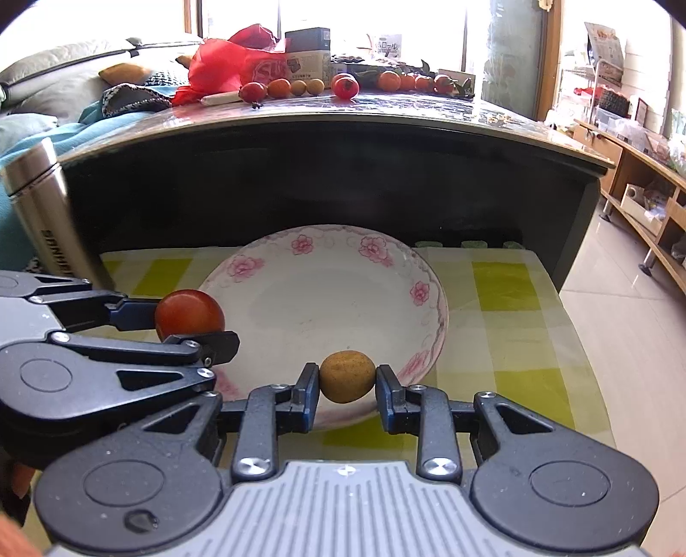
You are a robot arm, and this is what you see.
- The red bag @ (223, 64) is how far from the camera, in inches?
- Around 16.1 in.
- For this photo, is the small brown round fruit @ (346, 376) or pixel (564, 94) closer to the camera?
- That's the small brown round fruit @ (346, 376).
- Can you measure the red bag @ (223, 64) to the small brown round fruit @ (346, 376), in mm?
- Looks like 553 mm.
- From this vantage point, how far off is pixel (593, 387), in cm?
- Roughly 17.4 cm.
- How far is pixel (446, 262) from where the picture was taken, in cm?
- Around 27.5 cm.
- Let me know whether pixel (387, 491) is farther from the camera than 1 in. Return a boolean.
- true
